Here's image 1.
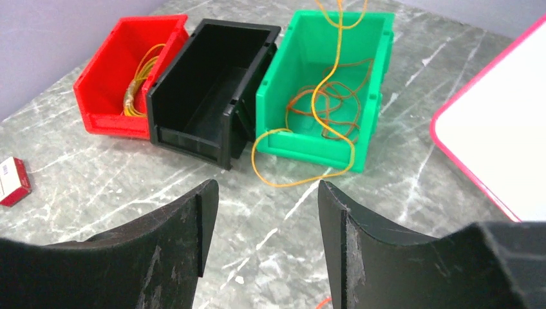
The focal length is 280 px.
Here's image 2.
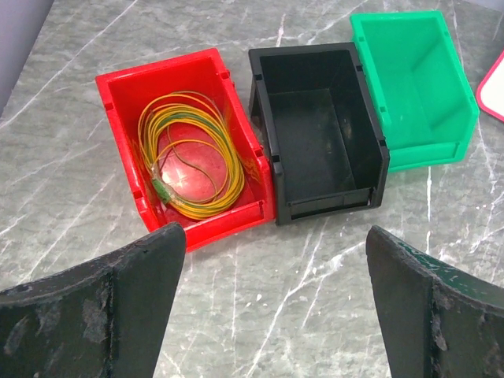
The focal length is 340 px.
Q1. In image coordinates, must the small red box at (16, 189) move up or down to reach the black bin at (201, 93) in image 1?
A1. up

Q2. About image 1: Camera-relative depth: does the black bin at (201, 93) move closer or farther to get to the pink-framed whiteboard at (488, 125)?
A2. closer

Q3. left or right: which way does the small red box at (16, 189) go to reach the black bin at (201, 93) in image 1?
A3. right

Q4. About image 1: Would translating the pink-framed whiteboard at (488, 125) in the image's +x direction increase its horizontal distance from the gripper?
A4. Yes.

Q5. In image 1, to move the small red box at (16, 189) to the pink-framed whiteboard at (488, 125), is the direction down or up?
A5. up

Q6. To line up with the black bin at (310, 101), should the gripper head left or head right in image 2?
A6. right

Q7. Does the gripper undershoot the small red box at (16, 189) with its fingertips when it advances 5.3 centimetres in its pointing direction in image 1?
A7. Yes.

